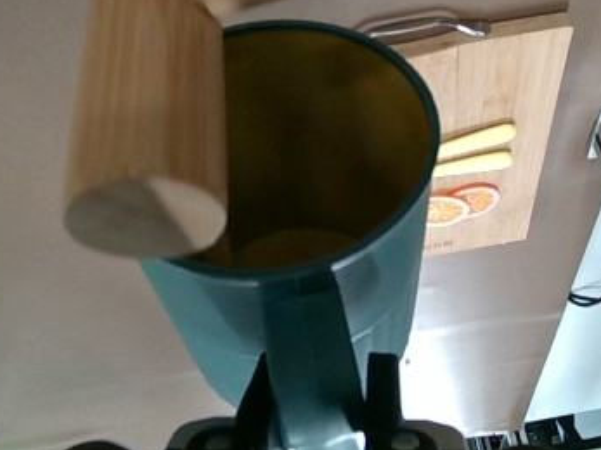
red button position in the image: Not in this picture.
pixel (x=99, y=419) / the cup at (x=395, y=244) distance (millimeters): 1148
